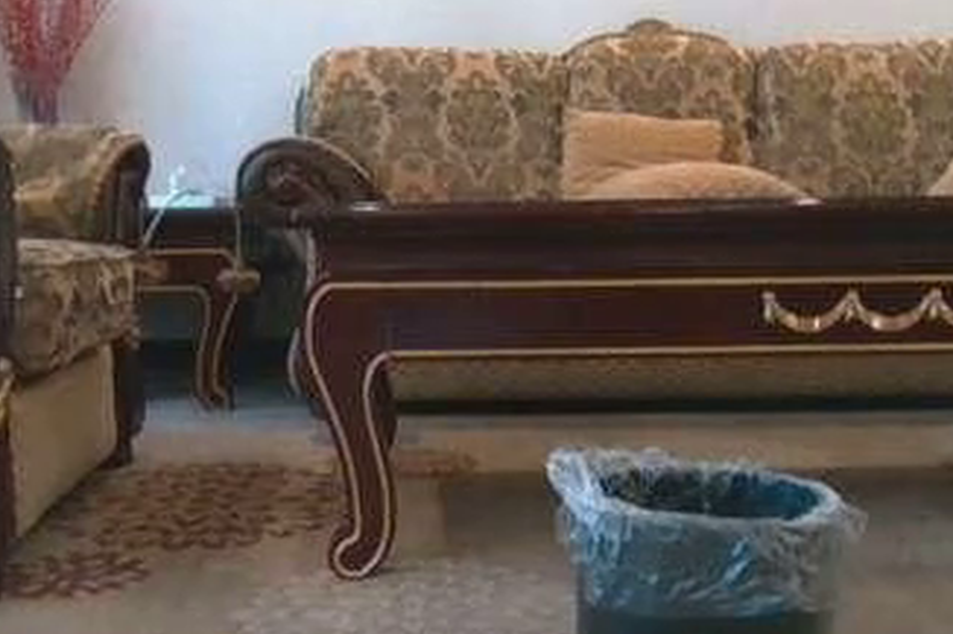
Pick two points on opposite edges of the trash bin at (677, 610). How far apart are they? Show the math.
True size: about 20.1 cm
Opposite edges: (577, 610), (831, 610)
Size in pixels = 831 - 577 = 254 px
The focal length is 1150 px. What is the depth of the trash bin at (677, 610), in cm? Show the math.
Depth = focal length * true size / size in pixels = 1150 * 20.1 / 254 = 91.0 cm
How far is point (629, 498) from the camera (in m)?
1.091
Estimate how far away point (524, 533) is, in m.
1.817
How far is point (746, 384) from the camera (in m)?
2.721
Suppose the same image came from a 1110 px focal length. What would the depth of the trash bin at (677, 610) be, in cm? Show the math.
Depth = focal length * true size / size in pixels = 1110 * 20.1 / 254 = 87.8 cm
